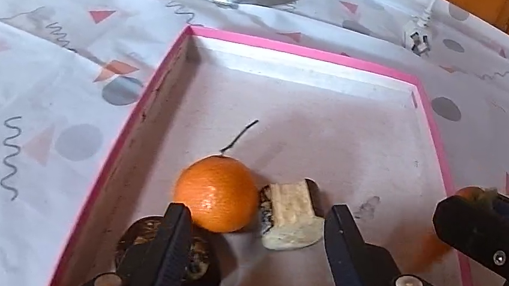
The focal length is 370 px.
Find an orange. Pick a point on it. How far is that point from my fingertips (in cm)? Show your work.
Where the fingertips would meet: pixel (254, 211), depth ≈ 13.1 cm
Orange: pixel (216, 193), depth ≈ 16.2 cm
Ahead = object depth - fingertip depth = 16.2 - 13.1 = 3.1 cm
Right of the fingertips ≈ -1.7 cm
Down from the fingertips ≈ 0.0 cm
Total distance = √(ahead² + right² + down²) = √(3.1² + (-1.7)² + 0.0²) = 3.5 cm
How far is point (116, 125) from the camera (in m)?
0.231
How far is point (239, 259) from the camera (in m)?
0.175
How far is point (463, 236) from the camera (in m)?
0.112
